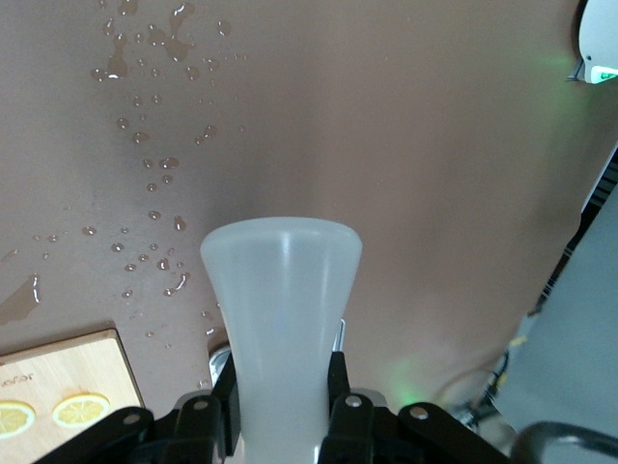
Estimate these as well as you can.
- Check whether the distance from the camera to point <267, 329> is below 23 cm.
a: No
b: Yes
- b
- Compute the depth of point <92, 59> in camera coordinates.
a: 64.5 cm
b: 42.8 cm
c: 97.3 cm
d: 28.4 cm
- d
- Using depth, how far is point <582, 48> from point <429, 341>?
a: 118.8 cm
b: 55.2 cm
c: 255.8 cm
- b
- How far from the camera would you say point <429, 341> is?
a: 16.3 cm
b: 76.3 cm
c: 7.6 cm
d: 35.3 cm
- b
